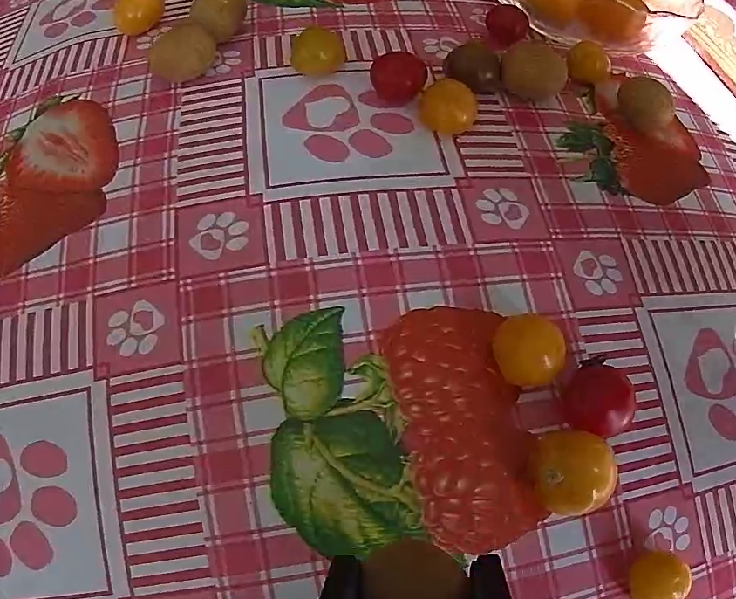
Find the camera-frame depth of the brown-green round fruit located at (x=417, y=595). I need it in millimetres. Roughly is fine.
100 mm, roughly.
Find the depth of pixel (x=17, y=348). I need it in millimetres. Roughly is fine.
150 mm, roughly.
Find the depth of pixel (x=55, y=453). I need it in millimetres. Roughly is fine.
138 mm, roughly.
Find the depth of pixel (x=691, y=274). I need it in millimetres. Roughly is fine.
186 mm, roughly.
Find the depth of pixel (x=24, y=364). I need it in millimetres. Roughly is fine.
148 mm, roughly.
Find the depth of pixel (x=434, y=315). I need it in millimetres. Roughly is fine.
166 mm, roughly.
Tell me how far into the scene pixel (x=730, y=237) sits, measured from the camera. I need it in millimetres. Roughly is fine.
199 mm.
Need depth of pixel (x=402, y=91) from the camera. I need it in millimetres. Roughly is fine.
It's roughly 197 mm from the lens.
